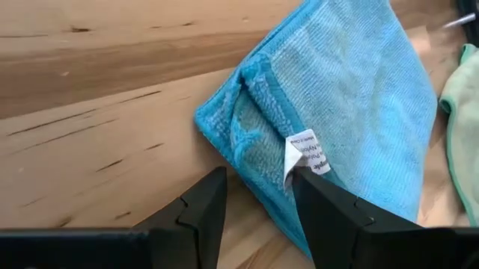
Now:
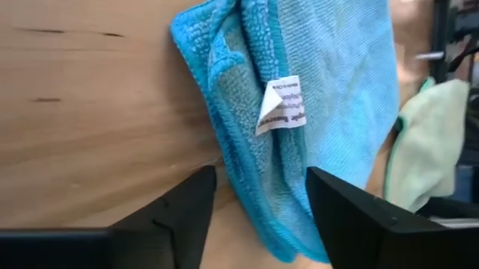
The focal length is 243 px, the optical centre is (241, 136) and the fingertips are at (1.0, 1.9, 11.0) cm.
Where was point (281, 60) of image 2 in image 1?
[292, 119]
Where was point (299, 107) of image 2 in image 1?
[319, 156]
